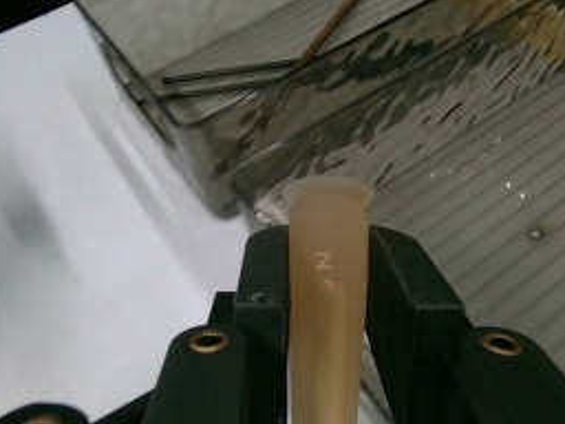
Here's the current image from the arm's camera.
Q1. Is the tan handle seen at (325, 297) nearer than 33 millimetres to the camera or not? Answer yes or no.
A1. No

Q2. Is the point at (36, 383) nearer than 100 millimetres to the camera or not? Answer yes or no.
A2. No

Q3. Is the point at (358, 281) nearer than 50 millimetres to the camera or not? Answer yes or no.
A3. No

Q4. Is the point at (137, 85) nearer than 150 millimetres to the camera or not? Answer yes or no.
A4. No

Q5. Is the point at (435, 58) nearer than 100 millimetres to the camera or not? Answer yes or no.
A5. No

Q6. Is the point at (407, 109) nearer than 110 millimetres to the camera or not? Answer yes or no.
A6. No

